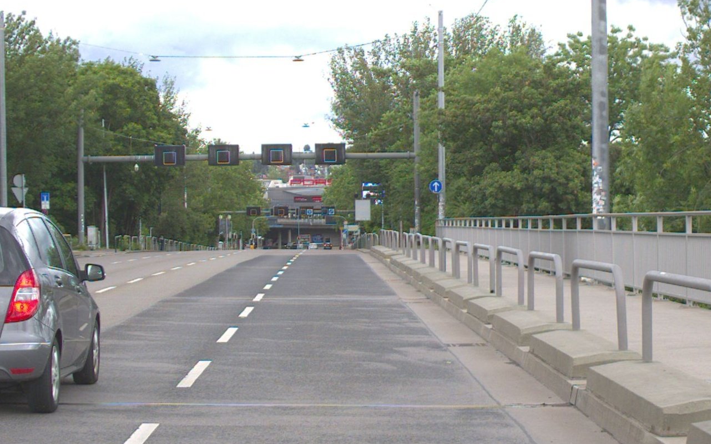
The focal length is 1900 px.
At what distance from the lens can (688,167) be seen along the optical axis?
38.8 metres

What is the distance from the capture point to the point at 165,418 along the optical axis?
14.3 m

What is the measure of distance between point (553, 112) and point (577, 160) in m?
2.21

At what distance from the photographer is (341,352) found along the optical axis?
825 inches

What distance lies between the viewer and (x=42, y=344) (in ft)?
44.0

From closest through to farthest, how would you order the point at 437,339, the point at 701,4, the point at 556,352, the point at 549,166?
the point at 556,352 < the point at 437,339 < the point at 701,4 < the point at 549,166

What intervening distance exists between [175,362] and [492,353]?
11.9 feet

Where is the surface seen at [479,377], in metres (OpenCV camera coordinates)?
(1.18, 1.47, 18.07)

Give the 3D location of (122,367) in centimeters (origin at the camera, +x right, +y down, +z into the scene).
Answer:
(-232, 144, 1894)

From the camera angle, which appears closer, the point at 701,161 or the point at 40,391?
the point at 40,391

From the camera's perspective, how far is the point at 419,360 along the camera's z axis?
2016cm

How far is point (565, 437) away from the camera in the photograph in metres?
13.1

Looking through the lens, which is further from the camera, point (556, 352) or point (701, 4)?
point (701, 4)

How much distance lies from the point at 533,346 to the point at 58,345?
7.19m

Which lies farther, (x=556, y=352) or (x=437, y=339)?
(x=437, y=339)

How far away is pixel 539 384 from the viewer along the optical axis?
17155 mm

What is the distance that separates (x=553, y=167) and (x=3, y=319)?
65.4 m

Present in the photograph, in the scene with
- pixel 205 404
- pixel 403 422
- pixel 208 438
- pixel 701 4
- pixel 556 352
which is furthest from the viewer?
pixel 701 4

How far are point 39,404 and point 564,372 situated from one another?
17.8 ft

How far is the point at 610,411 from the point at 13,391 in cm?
430

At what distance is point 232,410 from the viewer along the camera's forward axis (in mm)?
14698

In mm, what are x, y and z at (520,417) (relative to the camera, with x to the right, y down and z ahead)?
(1261, 1477, 14488)

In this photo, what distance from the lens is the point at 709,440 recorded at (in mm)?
10468
